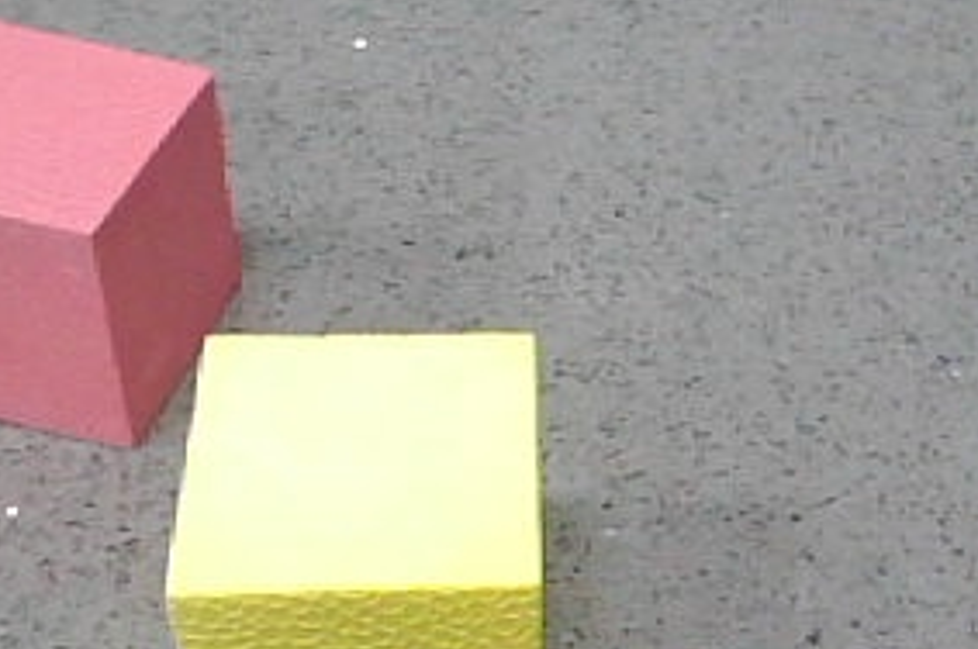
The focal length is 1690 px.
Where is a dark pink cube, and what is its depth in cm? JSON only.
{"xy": [29, 195], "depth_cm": 33.5}
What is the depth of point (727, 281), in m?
0.426
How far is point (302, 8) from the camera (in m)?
0.503
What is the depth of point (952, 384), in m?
0.404
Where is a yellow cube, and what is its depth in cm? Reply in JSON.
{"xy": [357, 557], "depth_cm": 27.6}
